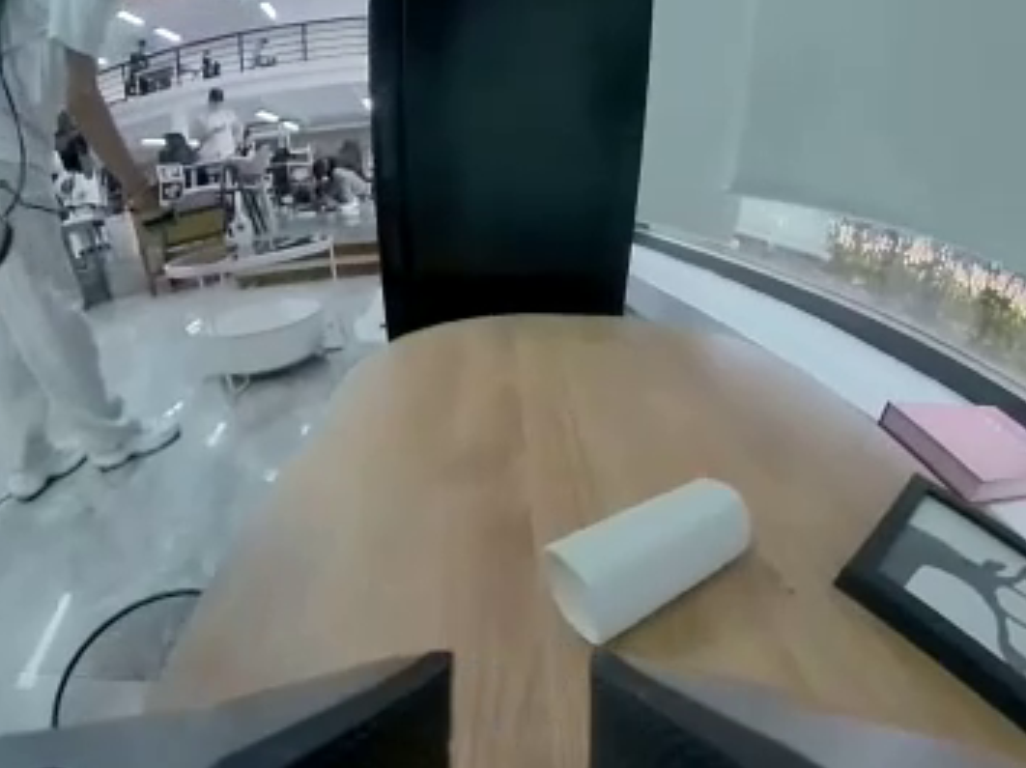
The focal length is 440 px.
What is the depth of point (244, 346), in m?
1.332
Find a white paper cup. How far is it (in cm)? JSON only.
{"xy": [650, 554], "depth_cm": 18.2}
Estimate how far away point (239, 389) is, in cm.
138.7
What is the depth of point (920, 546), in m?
0.206
